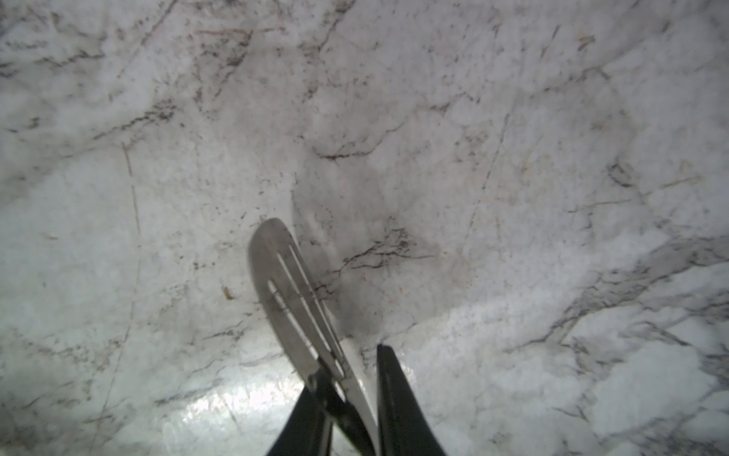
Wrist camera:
Operator: Camera distance of the spot at pixel 544,45?
Robot: about 9.0 centimeters
Operator: What's the depth of the spot at pixel 338,144 in this frame?
Robot: about 9.3 centimeters
Operator: Compute the depth of the spot at pixel 344,356 in camera coordinates.
Robot: about 10.8 centimeters
Operator: Estimate, in the real 3D scene, the distance from the spot at pixel 582,343 to the spot at pixel 544,45.
Robot: about 11.4 centimeters
Operator: Give me the depth of the spot at pixel 582,343.
Robot: about 11.0 centimeters
Operator: i need the depth for the spot at pixel 223,375
Robot: about 10.7 centimeters
Operator: Measure the spot at pixel 338,144 to the spot at pixel 573,140, straight line.
Robot: about 8.9 centimeters
Operator: How much distance lies between the spot at pixel 344,356 and the spot at pixel 223,375, point to point?
Robot: about 5.1 centimeters
